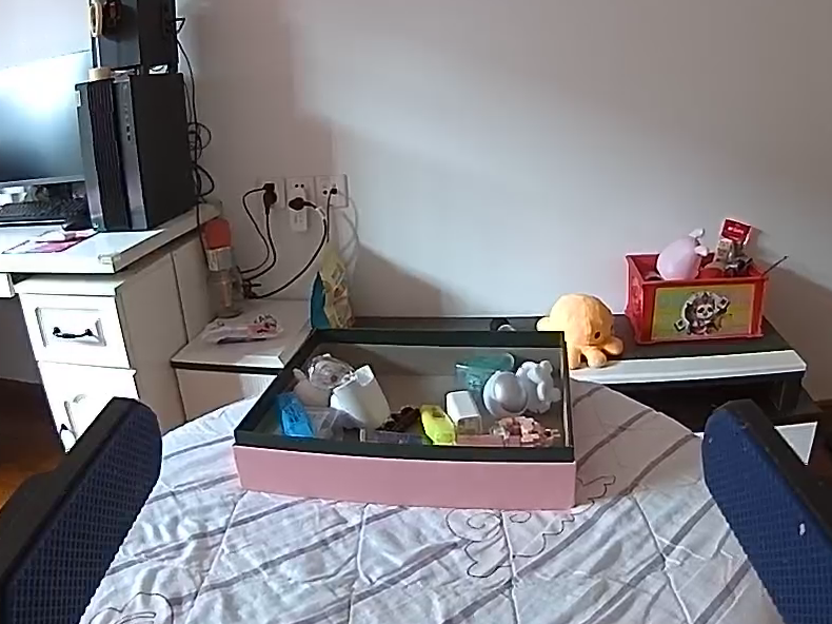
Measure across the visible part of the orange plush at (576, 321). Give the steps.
True size: about 17.1 cm
Edge pixels: (559, 299), (607, 360)
Size in the image = sqrt((607 - 559)^2 + (360 - 299)^2) = 78 px
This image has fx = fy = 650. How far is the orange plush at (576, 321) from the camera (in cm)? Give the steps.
Depth = focal length * true size / size in the image = 650 * 17.1 / 78 = 142.5 cm
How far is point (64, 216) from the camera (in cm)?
153.5
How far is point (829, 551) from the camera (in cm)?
6.9
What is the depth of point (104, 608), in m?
0.342
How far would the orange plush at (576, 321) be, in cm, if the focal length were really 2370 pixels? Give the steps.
Depth = focal length * true size / size in the image = 2370 * 17.1 / 78 = 519.6 cm
